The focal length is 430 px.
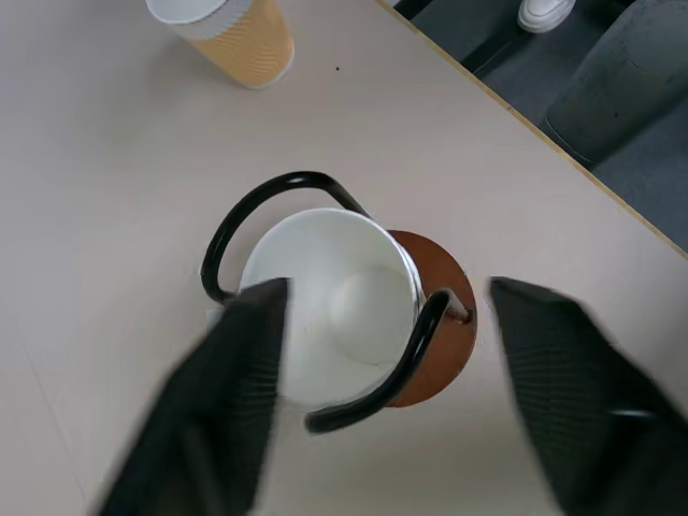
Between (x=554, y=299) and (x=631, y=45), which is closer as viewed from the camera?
(x=554, y=299)

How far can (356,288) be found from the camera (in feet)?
0.834

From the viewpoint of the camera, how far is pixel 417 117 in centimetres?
27.4

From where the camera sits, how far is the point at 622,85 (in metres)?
0.375

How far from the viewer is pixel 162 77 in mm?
346

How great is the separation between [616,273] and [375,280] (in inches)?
5.12

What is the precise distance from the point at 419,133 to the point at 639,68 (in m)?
0.244

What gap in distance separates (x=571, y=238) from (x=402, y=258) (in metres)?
0.122

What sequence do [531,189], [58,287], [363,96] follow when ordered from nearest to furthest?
[531,189], [363,96], [58,287]

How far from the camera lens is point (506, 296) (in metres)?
0.096

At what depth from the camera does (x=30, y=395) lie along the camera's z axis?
32.9 centimetres

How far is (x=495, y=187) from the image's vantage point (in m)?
0.251

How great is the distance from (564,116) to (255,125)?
319 millimetres

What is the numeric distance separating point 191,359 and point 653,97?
18.02 inches

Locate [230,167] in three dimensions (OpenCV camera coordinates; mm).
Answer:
(-83, -68, 311)

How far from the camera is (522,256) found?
9.40 inches

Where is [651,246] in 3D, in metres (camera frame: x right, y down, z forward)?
(0.163, -0.007, 0.221)

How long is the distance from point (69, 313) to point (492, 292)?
34.4cm

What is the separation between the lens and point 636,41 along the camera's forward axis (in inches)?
14.23

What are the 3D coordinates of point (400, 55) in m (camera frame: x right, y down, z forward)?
(0.039, -0.140, 0.287)

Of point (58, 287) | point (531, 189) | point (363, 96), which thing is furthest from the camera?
point (58, 287)

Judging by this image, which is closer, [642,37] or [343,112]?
[343,112]
